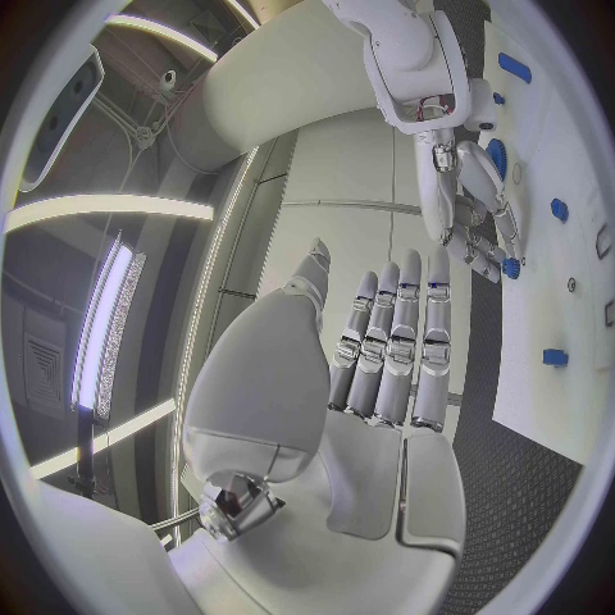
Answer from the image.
[request] Depth reading at the spot at x=186, y=332?
A) 7.7 meters B) 4.2 meters C) 1.3 meters D) 2.3 meters
[reply] C
[request] Quick sanity check: the spot at x=346, y=177 more than 3 meters out from the camera?
A) No B) Yes
[reply] A
[request] If you stretched a string from the spot at x=244, y=181 straight to the spot at x=235, y=274, how long would it be?
A) 1.8 meters B) 0.9 meters
[reply] B
[request] is the spot at x=201, y=282 behind the spot at x=229, y=228 depth-wise
A) Yes B) No
[reply] B
[request] Based on this photo, what's the distance between the spot at x=186, y=332 and the spot at x=346, y=177?
A) 0.4 meters B) 0.8 meters C) 1.6 meters
[reply] C
[request] Is the camera more than 1 meter away from the spot at x=244, y=181?
A) Yes B) No
[reply] A
[request] I want to know how far the spot at x=381, y=195 is from the camera.
A) 1.0 meters B) 2.1 meters
[reply] A
